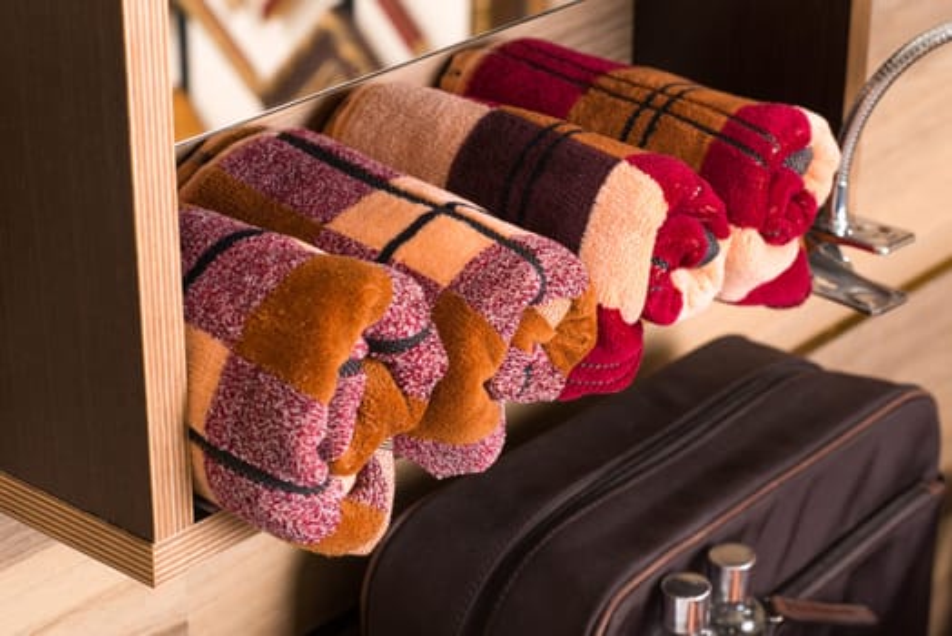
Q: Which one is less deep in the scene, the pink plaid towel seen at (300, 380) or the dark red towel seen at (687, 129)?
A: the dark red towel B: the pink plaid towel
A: B: the pink plaid towel
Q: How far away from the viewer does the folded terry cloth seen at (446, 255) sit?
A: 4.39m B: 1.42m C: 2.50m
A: B: 1.42m
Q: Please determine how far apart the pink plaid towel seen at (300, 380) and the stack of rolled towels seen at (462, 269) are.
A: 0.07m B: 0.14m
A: B: 0.14m
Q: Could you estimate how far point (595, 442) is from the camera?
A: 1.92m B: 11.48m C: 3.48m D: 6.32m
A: A: 1.92m
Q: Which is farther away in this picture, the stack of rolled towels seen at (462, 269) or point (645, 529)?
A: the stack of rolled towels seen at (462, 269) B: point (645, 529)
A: B: point (645, 529)
